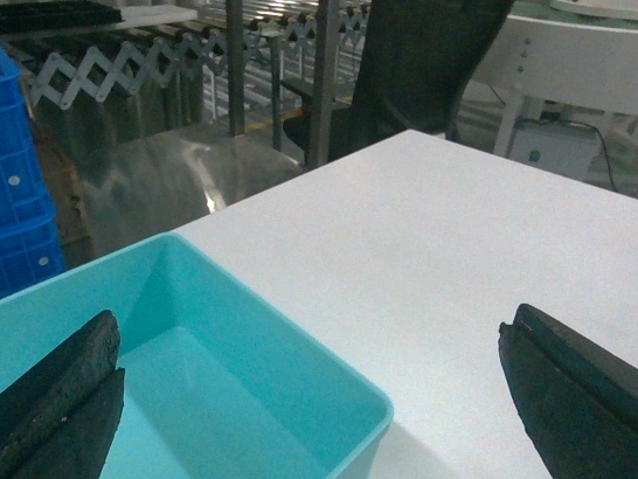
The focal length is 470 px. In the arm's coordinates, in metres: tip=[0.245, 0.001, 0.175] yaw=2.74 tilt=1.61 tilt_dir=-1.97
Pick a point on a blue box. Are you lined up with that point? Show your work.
Blue box: pixel (276, 352)
Going straight down, the gripper lands: below the image
Error right in the image ≈ -0.008 m
Error up in the image ≈ 0.165 m
Image right, in the arm's axes = (cos(yaw), sin(yaw)) = (cos(2.74), sin(2.74)) = (-0.920, 0.391)
Image up, in the arm's axes = (-sin(yaw), cos(yaw)) = (-0.391, -0.920)
Move = error right × image right + error up × image up = -0.008 × (-0.920, 0.391) + 0.165 × (-0.391, -0.920) = (-0.057, -0.155) m
Target = tip + move = (0.245, 0.001) + (-0.057, -0.155) = (0.188, -0.154) m
Distance to move = √((-0.057)² + (-0.155)²) = 0.165 m
Lined up (within 0.02 m)? 0.165 ≥ 0.02, so no
